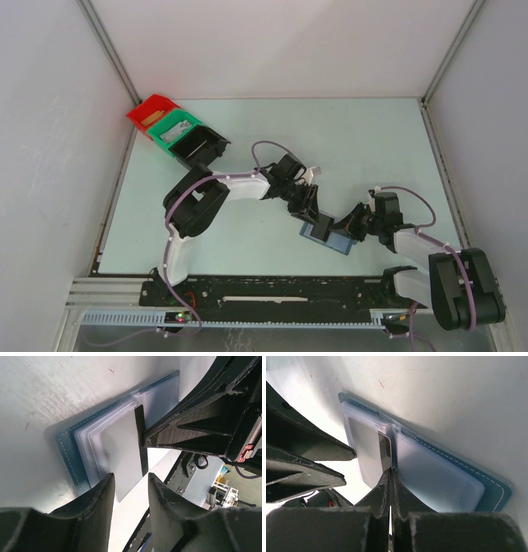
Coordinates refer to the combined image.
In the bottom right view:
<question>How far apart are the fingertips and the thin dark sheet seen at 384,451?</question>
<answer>2.0 cm.</answer>
